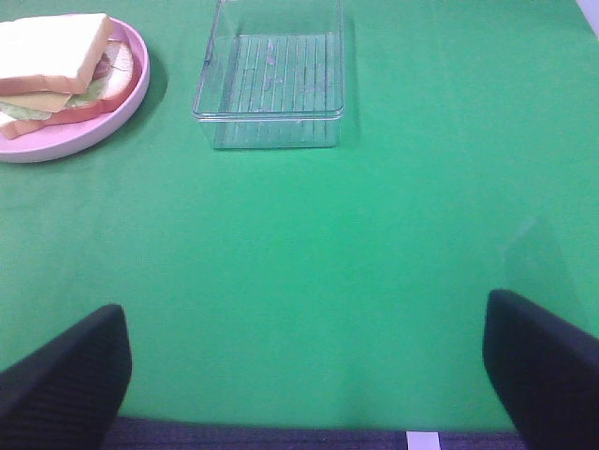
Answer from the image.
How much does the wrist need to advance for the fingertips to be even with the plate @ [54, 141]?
Approximately 34.9 cm
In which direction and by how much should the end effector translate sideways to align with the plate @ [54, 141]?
Left by 22.7 cm
